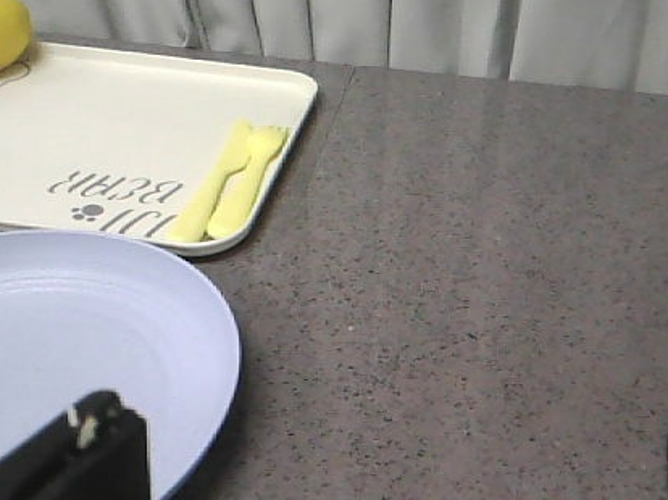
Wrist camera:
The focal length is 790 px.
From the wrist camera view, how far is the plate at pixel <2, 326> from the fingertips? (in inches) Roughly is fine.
Looks like 15in.
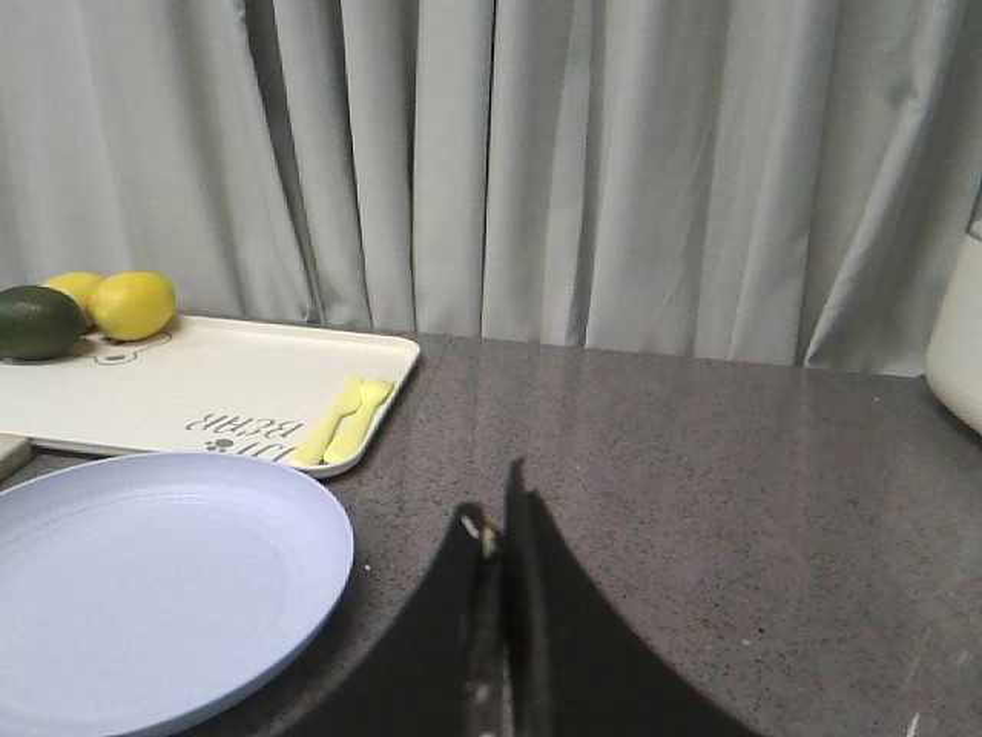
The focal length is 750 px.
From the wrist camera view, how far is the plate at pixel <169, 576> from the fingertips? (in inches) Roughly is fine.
Looks like 15in.
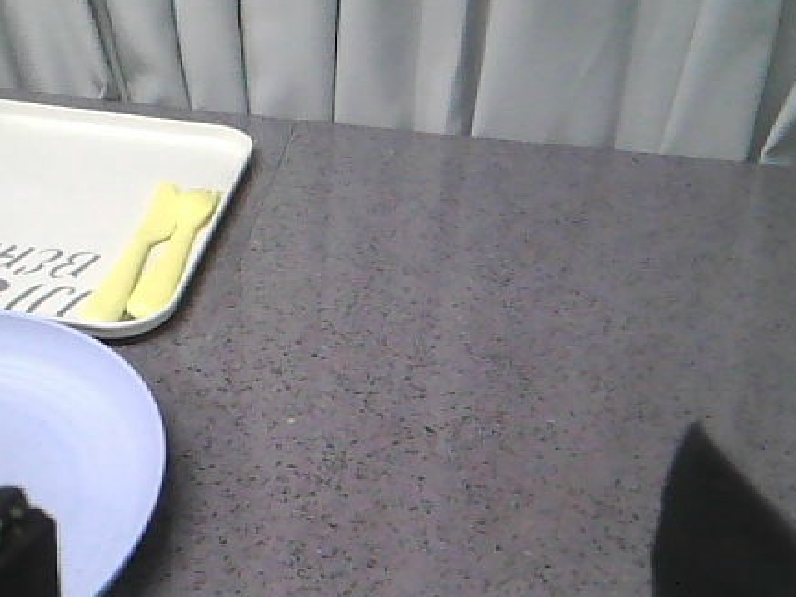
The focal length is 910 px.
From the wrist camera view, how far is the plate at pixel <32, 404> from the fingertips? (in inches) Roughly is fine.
Looks like 14in.
